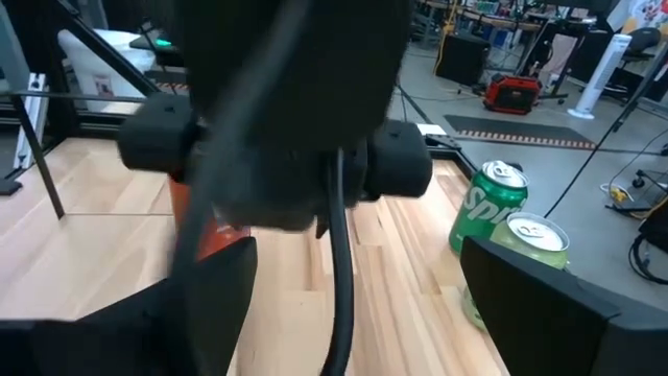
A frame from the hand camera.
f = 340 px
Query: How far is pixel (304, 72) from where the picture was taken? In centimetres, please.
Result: That's 9.2 centimetres.
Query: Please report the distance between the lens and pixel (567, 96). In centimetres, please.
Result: I'd say 414.5 centimetres.
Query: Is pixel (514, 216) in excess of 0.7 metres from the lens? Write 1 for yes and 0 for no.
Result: 0
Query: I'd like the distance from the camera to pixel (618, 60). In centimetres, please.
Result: Close to 344.9 centimetres.
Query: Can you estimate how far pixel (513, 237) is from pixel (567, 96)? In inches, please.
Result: 191.6 inches or so.
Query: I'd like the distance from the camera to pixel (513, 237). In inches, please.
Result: It's roughly 12.1 inches from the lens.
